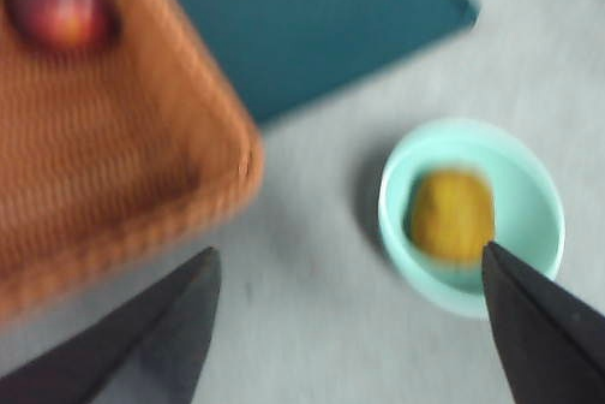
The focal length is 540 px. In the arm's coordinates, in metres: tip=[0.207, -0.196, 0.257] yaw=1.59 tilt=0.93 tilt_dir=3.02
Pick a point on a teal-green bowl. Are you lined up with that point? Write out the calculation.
Teal-green bowl: at (529, 230)
Going straight down, the gripper lands at: (279, 393)
Gap right in the picture ≈ 0.159 m
Gap up in the picture ≈ 0.098 m
Picture right, in the arm's axes = (cos(yaw), sin(yaw)) = (cos(1.59), sin(1.59)) = (-0.019, 1.000)
Picture up, in the arm's axes = (-sin(yaw), cos(yaw)) = (-1.000, -0.019)
Move = gap right × picture right + gap up × picture up = 0.159 × (-0.019, 1.000) + 0.098 × (-1.000, -0.019) = (-0.101, 0.157) m
Target = tip + move = (0.207, -0.196) + (-0.101, 0.157) = (0.106, -0.039) m
Length of the move = √((-0.101)² + 0.157²) = 0.187 m
Lined up (within 0.02 m)? 0.187 ≥ 0.02, so no
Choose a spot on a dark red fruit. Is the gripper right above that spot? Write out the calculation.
Dark red fruit: at (60, 11)
Going straight down, the gripper lands at: (279, 393)
Gap right in the picture ≈ -0.152 m
Gap up in the picture ≈ 0.199 m
Picture right, in the arm's axes = (cos(yaw), sin(yaw)) = (cos(1.59), sin(1.59)) = (-0.019, 1.000)
Picture up, in the arm's axes = (-sin(yaw), cos(yaw)) = (-1.000, -0.019)
Move = gap right × picture right + gap up × picture up = -0.152 × (-0.019, 1.000) + 0.199 × (-1.000, -0.019) = (-0.196, -0.156) m
Target = tip + move = (0.207, -0.196) + (-0.196, -0.156) = (0.011, -0.352) m
Length of the move = √((-0.196)² + (-0.156)²) = 0.251 m
Lined up (within 0.02 m)? 0.251 ≥ 0.02, so no
